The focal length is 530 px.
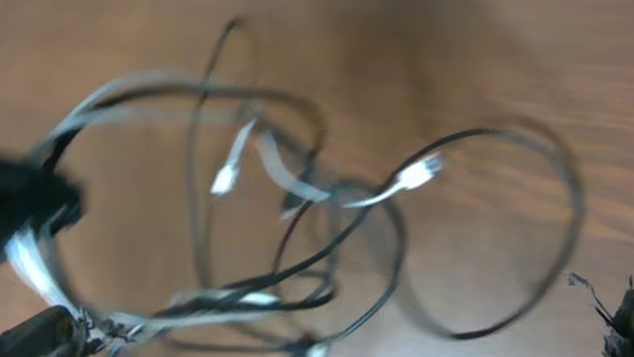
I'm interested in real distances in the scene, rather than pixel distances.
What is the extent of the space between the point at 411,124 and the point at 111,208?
0.368 metres

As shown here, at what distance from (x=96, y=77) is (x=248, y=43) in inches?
9.44

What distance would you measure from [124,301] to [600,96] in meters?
0.503

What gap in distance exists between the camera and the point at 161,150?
0.597 metres

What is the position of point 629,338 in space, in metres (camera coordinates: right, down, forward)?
(0.054, 0.028, 0.090)

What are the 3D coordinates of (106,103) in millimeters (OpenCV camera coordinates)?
(-263, -95, 661)

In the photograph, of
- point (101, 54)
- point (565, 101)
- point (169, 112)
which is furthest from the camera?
point (101, 54)

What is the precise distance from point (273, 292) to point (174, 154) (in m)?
0.199

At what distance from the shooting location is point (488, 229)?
1.340 feet

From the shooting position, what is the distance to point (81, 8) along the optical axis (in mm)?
727

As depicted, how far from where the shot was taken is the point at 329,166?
0.488m

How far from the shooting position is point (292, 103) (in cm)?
52.2

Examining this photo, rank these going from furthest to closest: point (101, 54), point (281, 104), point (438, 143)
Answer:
1. point (101, 54)
2. point (281, 104)
3. point (438, 143)

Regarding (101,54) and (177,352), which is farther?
(101,54)

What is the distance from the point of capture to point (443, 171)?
43.5 cm

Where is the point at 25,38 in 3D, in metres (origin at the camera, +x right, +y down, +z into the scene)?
(-0.432, -0.208, 0.781)

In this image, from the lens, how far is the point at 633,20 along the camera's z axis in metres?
0.385

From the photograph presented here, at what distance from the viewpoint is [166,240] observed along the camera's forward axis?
56.7 cm

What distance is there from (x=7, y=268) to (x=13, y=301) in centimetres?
4.7

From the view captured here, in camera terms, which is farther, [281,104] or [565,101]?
[281,104]

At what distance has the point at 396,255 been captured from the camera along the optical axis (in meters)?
0.441

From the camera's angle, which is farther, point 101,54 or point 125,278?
point 101,54

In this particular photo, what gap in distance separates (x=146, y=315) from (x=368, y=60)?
34.6 cm
